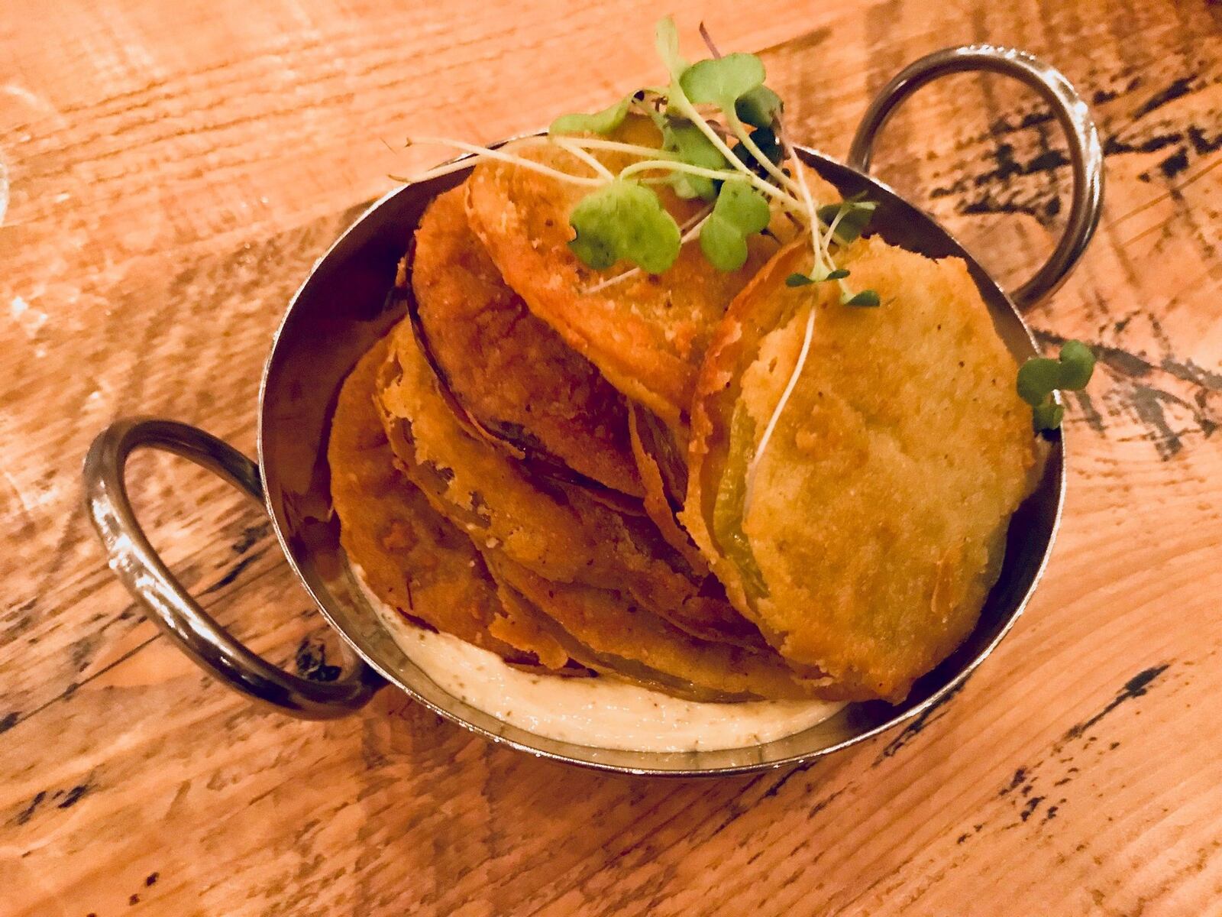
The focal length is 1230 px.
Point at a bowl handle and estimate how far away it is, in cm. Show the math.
Location: (172, 592)
Opposite edges: (99, 435), (305, 717)
Apparent span = sqrt((305 - 99)^2 + (717 - 435)^2) = 349 px
Physical span ≈ 6.1 cm
Distance from the camera = focal length * physical span / apparent span = 1230 * 6.1 / 349 = 21.5 cm
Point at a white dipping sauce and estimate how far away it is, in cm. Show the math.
Location: (593, 702)
Opposite edges: (370, 603), (828, 717)
Apparent span = sqrt((828 - 370)^2 + (717 - 603)^2) = 472 px
Physical span ≈ 9.5 cm
Distance from the camera = focal length * physical span / apparent span = 1230 * 9.5 / 472 = 24.8 cm
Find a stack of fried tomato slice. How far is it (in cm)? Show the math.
Location: (663, 460)
Opposite edges: (340, 401), (1010, 509)
Apparent span = sqrt((1010 - 340)^2 + (509 - 401)^2) = 679 px
Physical span ≈ 12.3 cm
Distance from the camera = focal length * physical span / apparent span = 1230 * 12.3 / 679 = 22.3 cm
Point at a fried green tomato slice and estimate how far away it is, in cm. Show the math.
Location: (861, 464)
Opposite edges: (853, 696), (864, 241)
Apparent span = sqrt((864 - 853)^2 + (696 - 241)^2) = 455 px
Physical span ≈ 7.9 cm
Distance from the camera = focal length * physical span / apparent span = 1230 * 7.9 / 455 = 21.4 cm
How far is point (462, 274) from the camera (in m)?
0.23
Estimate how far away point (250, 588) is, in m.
0.28
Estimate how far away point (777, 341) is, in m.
0.20
